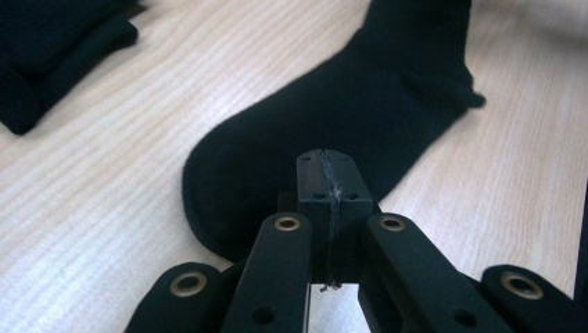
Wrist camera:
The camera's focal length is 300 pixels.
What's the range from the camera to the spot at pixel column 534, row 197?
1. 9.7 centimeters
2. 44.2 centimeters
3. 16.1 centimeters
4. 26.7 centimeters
3
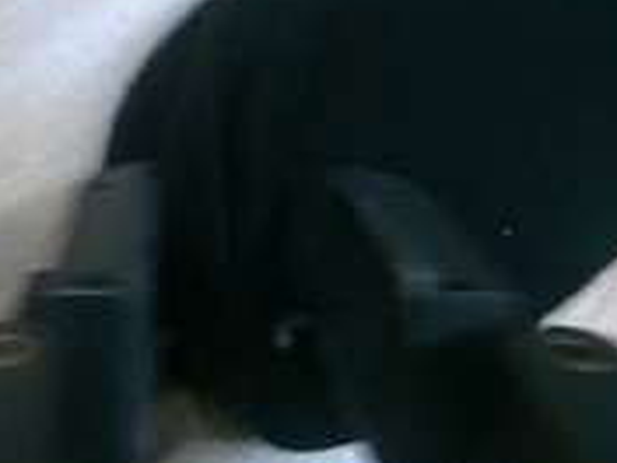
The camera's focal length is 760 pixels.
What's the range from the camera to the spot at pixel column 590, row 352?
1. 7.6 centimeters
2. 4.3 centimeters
1
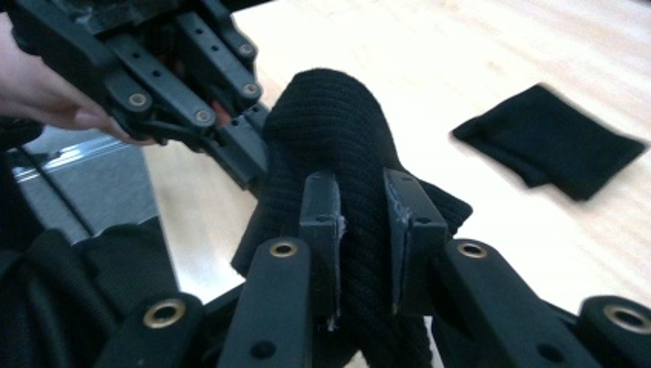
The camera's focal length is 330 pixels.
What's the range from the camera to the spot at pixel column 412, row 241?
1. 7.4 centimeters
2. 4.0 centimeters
1
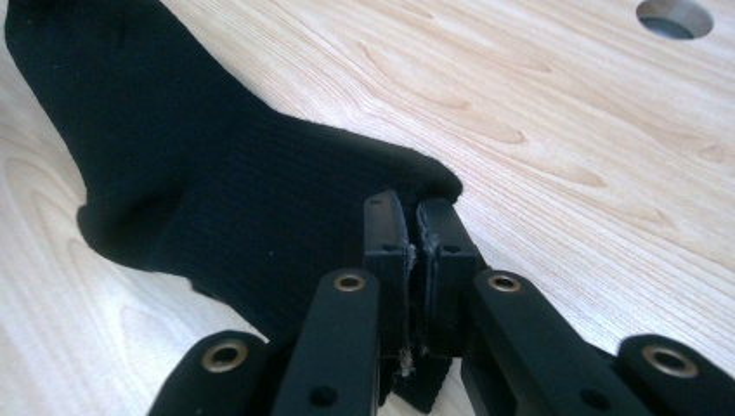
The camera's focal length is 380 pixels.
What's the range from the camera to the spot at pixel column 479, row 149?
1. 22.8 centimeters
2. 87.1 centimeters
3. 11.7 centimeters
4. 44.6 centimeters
1
